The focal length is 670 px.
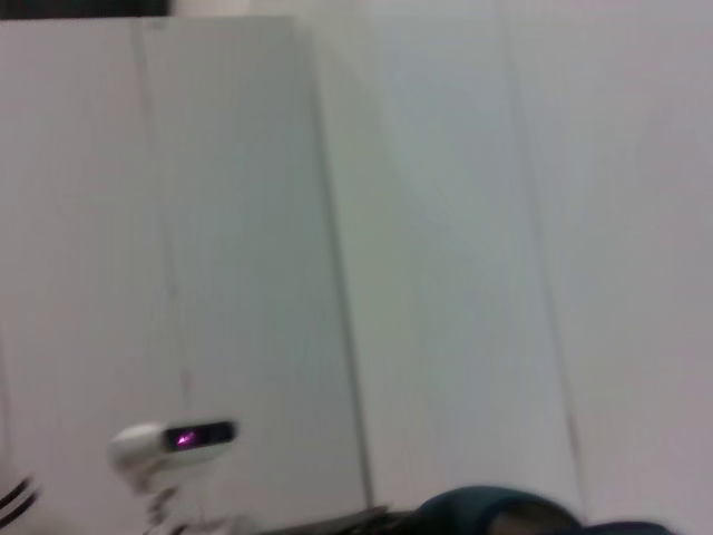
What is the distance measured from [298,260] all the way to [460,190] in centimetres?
56.8

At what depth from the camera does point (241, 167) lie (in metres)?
1.371

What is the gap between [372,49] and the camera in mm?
1098

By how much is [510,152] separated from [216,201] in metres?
0.744

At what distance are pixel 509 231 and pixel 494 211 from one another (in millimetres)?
39

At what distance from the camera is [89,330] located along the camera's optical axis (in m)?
1.310

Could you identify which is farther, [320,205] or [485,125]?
[320,205]

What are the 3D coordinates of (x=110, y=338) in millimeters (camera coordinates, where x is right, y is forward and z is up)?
(-491, 1318, -133)

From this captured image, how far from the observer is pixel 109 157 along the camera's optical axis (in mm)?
1317

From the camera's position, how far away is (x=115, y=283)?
1320 mm

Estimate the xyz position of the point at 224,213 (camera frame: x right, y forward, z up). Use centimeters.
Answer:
(-28.2, 136.4, 11.4)

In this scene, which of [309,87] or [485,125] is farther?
[309,87]

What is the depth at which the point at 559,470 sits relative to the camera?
2.517ft

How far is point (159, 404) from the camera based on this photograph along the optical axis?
1.337 metres

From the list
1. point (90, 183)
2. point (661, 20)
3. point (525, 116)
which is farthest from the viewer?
point (90, 183)

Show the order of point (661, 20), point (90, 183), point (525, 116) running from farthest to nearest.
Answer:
point (90, 183), point (525, 116), point (661, 20)

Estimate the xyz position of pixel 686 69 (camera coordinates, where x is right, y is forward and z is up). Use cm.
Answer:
(25.2, 53.1, 15.6)

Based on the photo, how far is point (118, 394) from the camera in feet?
4.332

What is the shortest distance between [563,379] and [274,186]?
2.666 ft

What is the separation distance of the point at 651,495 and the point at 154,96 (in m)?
1.121

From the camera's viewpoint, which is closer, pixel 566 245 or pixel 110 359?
pixel 566 245

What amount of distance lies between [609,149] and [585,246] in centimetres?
10.3

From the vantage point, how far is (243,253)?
1.371 meters
